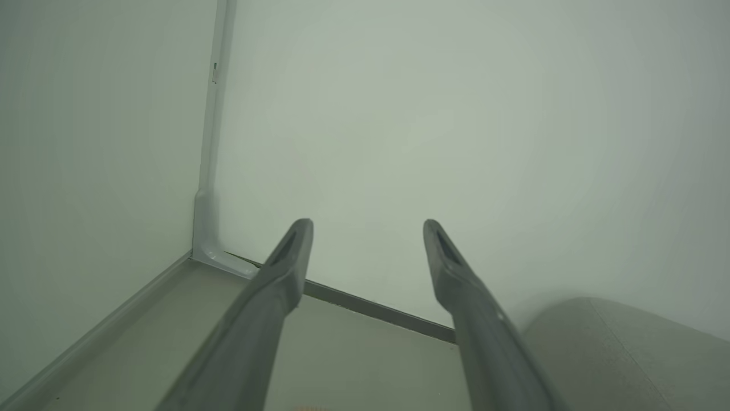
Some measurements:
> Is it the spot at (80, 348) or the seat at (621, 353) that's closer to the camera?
the spot at (80, 348)
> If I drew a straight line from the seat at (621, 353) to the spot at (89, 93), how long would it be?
about 89.9 centimetres
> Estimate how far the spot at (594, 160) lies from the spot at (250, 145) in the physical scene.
about 70.7 centimetres
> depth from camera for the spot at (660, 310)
about 65.9 centimetres
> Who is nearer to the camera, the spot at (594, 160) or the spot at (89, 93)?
the spot at (89, 93)
